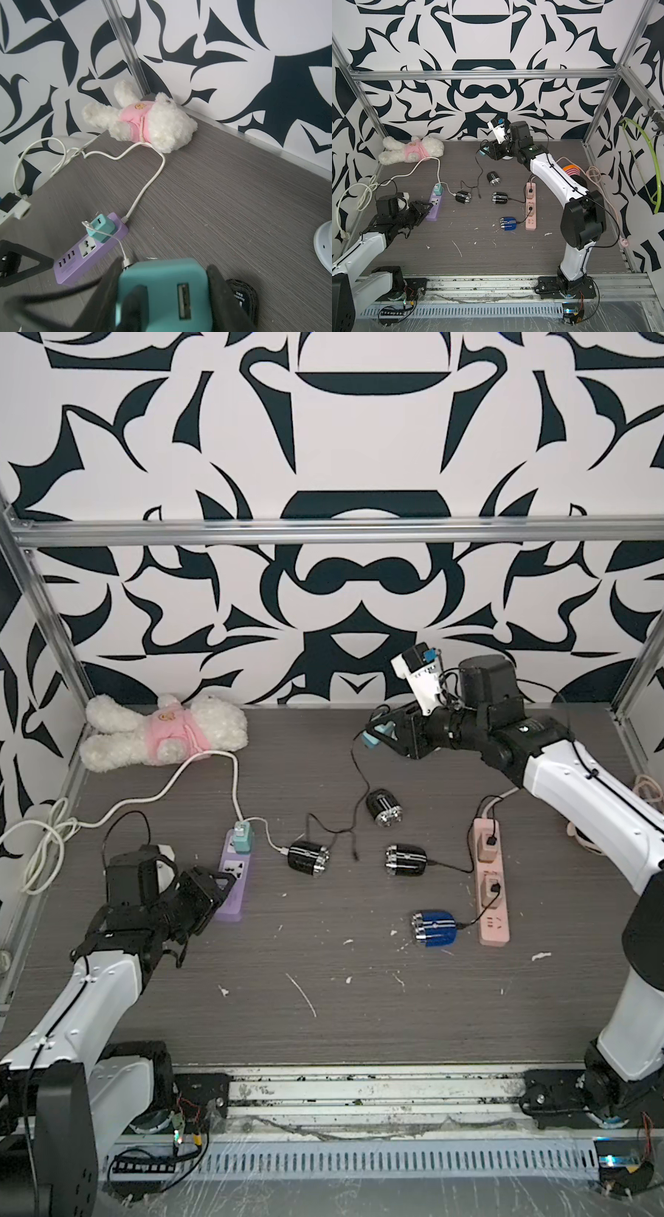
I'd like the distance from the camera to the teal adapter at [163, 287]. (in centimeters)
=> 7.7 cm
From this vantage point, how far off is point [35, 124] (centimeters)?
=> 56.6 cm
Please tell me the depth of point [175, 17] as seen from the camera. (in centimeters)
=> 43.2 cm
Please estimate how far point [255, 12] lies from the teal adapter at [163, 287]. (in centimeters)
=> 39.4 cm
Depth to point [153, 155], please. (in centimeters)
=> 52.6 cm
